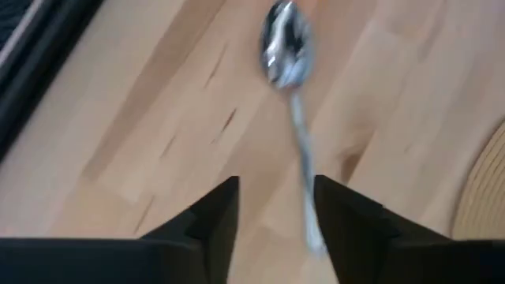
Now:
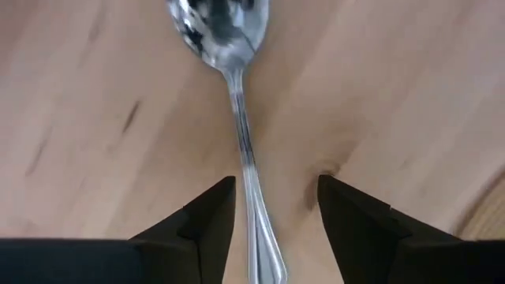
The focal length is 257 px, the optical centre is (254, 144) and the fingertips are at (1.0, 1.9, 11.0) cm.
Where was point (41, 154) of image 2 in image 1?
[171, 145]
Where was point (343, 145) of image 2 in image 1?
[363, 136]
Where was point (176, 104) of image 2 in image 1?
[256, 113]
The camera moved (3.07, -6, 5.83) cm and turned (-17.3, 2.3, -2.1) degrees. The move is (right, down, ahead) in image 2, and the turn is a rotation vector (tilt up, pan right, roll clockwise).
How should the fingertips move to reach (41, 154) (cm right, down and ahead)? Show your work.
In image 1: (171, 145)
Lens distortion: small
With the camera's turn undone = (171, 145) rotated by (17.3, -2.3, 2.1) degrees = (157, 61)
Disparity in x = 157 - 41 = 116 px
Pixels from centre = 157 - 254 = -97 px
Depth = (focal length * move right - pixels from centre * move ahead) / disparity = (257 * 3.07 - (-97) * 5.83) / 116 = (788.99 - (-565.51)) / 116 = 1354.5 / 116 = 11.7 cm
Right of the camera ~ -9.9 cm
Down from the camera ~ 0.4 cm
From the fingertips = (right, down, depth) - fingertips = (-9.9, 0.4, 11.7) - (1.0, 1.9, 11.0) = (-10.9, -1.5, 0.7) cm
Would closing now pinch that exact spot? no
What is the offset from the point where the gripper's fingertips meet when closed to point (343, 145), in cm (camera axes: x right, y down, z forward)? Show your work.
In image 1: (363, 136)
Lens distortion: small
With the camera's turn undone = (363, 136) rotated by (17.3, -2.3, 2.1) degrees = (358, 60)
Disparity in y = 60 - 145 = -85 px
Pixels from centre = 60 - 144 = -84 px
Depth = (focal length * move down - pixels from centre * move ahead) / disparity = (257 * (-6) - (-84) * 5.83) / (-85) = (-1542 - (-489.72)) / (-85) = -1052.28 / (-85) = 12.4 cm
Right of the camera = (x - centre x) * depth / focal length = (343 - 254) * 12.4 / 257 = 4.3 cm
Down from the camera = (y - centre y) * depth / focal length = (145 - 144) * 12.4 / 257 = 0.0 cm
From the fingertips = (right, down, depth) - fingertips = (4.3, 0.0, 12.4) - (1.0, 1.9, 11.0) = (3.3, -1.9, 1.4) cm
Would closing now pinch that exact spot? no
